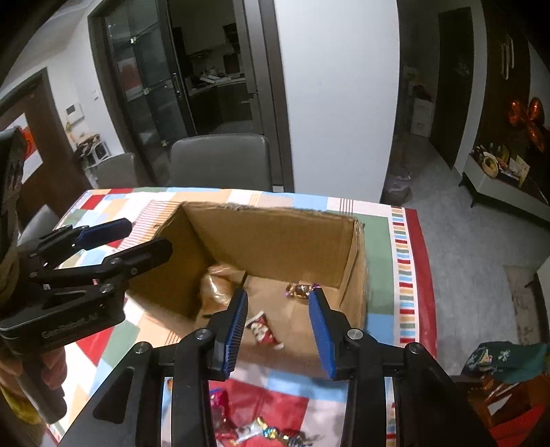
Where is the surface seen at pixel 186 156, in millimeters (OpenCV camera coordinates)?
(-295, -256, 601)

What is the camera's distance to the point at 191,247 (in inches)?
11.93

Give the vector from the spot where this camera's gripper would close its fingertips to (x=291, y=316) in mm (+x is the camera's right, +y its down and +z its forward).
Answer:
(18, 80, 166)

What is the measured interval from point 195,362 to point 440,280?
143.0cm

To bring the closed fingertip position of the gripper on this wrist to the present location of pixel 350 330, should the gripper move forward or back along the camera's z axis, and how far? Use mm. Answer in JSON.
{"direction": "back", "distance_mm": 50}

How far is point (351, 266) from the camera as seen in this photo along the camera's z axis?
221 millimetres

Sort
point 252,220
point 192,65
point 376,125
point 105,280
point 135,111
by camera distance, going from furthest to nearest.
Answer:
point 192,65, point 135,111, point 376,125, point 252,220, point 105,280

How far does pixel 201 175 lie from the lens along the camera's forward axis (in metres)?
0.608

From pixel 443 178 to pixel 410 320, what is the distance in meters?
2.244

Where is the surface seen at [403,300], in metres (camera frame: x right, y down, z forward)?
(0.201, 0.103, 0.289)

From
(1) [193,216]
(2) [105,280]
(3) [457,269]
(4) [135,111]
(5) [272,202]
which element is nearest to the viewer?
(2) [105,280]

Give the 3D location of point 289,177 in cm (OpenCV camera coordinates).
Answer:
(7.6, -39.7, 139.4)

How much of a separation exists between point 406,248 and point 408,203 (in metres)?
1.417

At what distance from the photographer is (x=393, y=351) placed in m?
0.069

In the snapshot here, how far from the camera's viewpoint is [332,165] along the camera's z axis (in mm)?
1229

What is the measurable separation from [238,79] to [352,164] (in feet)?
8.419

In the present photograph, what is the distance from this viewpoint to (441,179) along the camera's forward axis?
5.492 ft

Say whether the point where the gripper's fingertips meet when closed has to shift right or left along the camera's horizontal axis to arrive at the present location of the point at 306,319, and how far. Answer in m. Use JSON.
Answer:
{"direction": "right", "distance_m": 0.039}

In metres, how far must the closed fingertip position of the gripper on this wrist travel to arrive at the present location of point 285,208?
0.129

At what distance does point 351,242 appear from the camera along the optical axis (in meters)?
0.238

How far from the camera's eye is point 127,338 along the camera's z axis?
11.16 inches

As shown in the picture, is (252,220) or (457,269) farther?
(457,269)

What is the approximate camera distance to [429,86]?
6.130ft

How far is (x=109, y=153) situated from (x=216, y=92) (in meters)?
2.009

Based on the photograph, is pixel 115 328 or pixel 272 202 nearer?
pixel 115 328

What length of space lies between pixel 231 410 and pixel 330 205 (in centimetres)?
42.9

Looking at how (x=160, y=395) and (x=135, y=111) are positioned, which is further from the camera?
(x=135, y=111)
